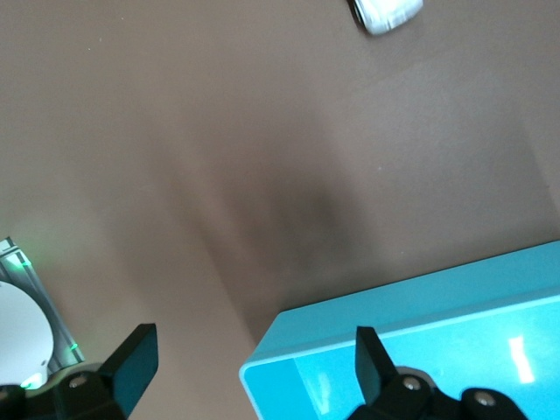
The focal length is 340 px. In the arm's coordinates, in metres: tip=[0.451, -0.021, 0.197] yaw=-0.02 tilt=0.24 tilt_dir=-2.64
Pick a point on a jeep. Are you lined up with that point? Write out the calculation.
Jeep: at (387, 13)
Going straight down, the gripper lands at: (308, 224)
Offset right in the picture ~ 0.067 m
Offset up in the picture ~ 0.195 m
Picture right, in the arm's axes = (cos(yaw), sin(yaw)) = (cos(-0.02), sin(-0.02)) = (1.000, -0.020)
Picture up, in the arm's axes = (-sin(yaw), cos(yaw)) = (0.020, 1.000)
Move = offset right * picture right + offset up * picture up = 0.067 * (1.000, -0.020) + 0.195 * (0.020, 1.000) = (0.071, 0.194) m
Goal = tip + move = (0.451, -0.021) + (0.071, 0.194) = (0.522, 0.173) m
Length of the move = sqrt(0.071**2 + 0.194**2) = 0.207 m
Lined up (within 0.02 m)? 0.207 >= 0.02, so no
